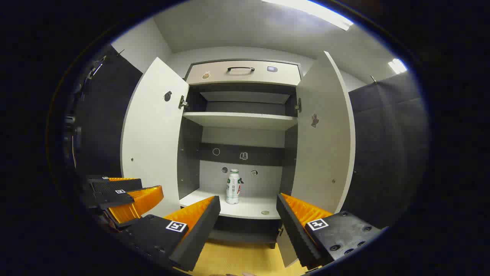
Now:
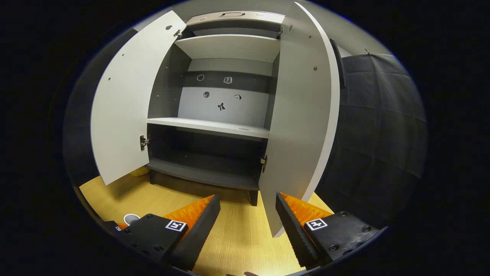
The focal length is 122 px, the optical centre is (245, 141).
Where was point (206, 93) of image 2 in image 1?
[224, 169]
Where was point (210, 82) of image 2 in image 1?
[227, 157]
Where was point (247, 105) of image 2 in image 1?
[263, 179]
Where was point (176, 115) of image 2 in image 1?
[198, 187]
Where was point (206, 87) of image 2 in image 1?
[223, 163]
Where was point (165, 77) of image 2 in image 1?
[183, 159]
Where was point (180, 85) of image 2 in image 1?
[196, 158]
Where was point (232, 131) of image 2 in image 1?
[257, 217]
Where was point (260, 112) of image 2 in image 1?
[275, 183]
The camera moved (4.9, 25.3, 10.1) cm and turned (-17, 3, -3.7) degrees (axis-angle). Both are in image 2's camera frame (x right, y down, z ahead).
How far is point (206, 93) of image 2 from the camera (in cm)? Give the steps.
Match in image 1: (224, 169)
Lens distortion: too large to triangulate
Estimated depth: about 59.1 cm
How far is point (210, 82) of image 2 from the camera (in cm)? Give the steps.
Match in image 1: (227, 157)
Lens distortion: too large to triangulate
Estimated depth: about 57.6 cm
